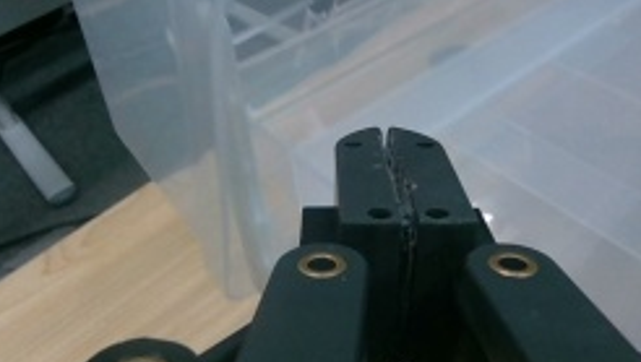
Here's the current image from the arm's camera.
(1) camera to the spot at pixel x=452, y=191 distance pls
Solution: 9.8 cm
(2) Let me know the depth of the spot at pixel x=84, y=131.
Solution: 155.3 cm
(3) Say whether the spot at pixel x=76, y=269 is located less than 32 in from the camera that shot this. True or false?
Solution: True
